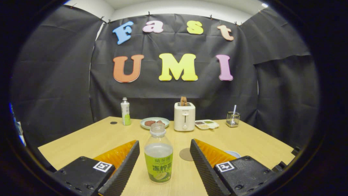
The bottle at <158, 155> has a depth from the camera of 0.16 m.
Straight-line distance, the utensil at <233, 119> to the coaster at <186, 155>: 0.50 m.
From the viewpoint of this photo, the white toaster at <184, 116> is 0.60 m away.
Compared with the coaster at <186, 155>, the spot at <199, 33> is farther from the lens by 0.60 m.
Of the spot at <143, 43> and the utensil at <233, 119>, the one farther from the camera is the spot at <143, 43>.
